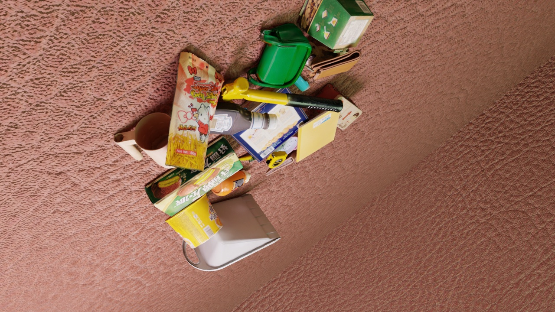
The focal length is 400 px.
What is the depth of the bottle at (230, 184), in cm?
118.8
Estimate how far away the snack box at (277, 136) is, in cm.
101.6
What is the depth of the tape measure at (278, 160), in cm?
112.8
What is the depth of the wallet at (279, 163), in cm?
125.8
